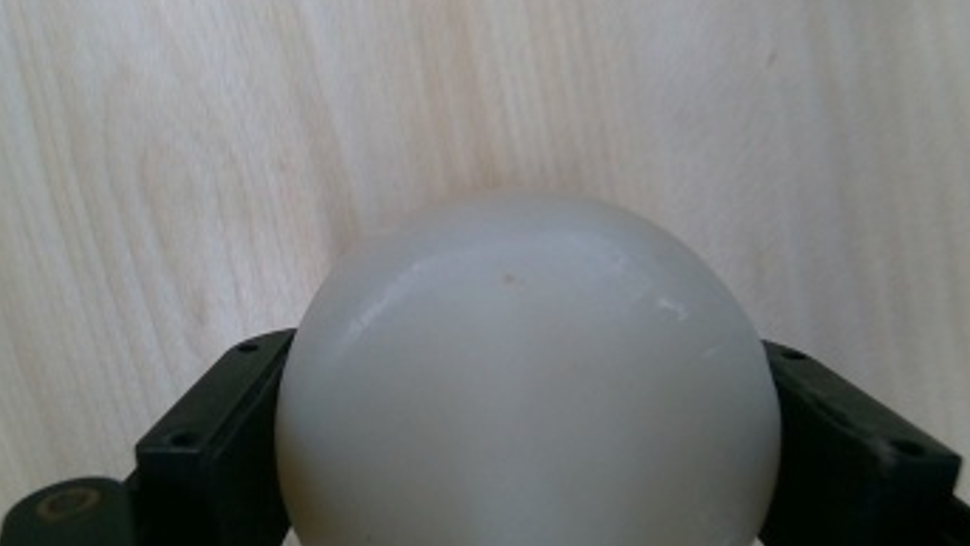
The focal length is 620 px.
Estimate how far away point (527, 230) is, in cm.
7.0
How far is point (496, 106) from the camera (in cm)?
11.5
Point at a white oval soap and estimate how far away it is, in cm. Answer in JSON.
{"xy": [527, 437], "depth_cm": 7.0}
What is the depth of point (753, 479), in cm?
7.5
